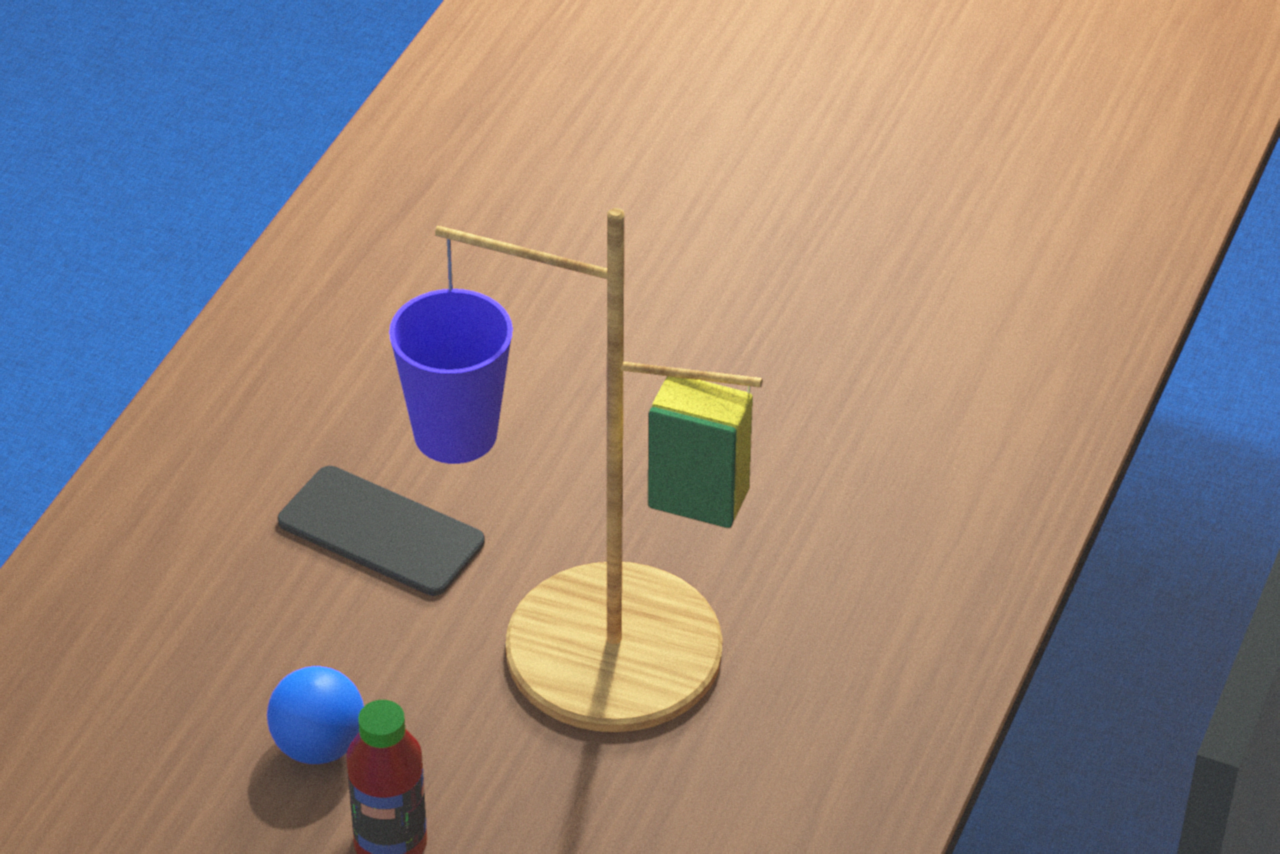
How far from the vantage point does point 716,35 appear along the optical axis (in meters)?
2.815

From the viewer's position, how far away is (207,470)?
7.991 ft

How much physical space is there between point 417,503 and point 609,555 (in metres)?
0.223

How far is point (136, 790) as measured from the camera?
87.33 inches

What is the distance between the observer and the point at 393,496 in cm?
240.7

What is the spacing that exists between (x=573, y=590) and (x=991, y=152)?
24.11 inches

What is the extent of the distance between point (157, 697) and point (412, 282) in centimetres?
46.2

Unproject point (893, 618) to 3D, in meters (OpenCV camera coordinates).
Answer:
(0.182, 0.138, 2.336)

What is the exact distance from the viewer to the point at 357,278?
258.9 cm

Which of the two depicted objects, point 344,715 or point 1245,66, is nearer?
point 344,715

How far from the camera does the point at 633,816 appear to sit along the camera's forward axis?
2206 mm

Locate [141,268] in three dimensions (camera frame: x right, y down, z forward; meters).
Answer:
(-0.614, -0.195, 3.997)

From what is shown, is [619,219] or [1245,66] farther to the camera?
[1245,66]

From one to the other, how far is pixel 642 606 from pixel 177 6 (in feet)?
7.383

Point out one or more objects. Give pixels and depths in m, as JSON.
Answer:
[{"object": "ball", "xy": [314, 715], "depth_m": 2.190}, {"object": "phone", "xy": [381, 530], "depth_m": 2.382}]

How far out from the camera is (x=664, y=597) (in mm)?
2329

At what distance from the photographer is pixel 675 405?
2.081 metres

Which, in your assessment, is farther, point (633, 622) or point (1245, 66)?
point (1245, 66)
